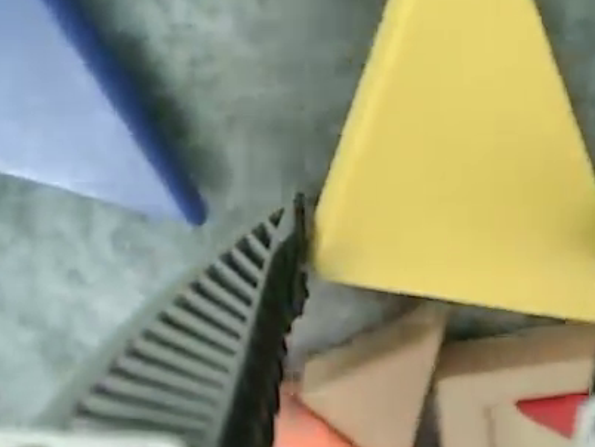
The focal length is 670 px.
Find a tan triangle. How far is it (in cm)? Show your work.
Position in the image: (376, 379)
Edge pixels: (311, 360), (427, 392)
Span in the image = √((427 − 311)² + (392 − 360)²) = 120 px
True span ≈ 2.4 cm
Depth = focal length × true span / span in the image = 670 × 2.4 / 120 = 13.4 cm
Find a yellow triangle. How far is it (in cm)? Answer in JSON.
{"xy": [465, 120], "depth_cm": 10.7}
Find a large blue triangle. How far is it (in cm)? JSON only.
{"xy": [6, 62], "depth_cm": 9.6}
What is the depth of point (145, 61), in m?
0.108
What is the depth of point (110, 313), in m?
0.131
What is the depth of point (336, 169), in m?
0.112
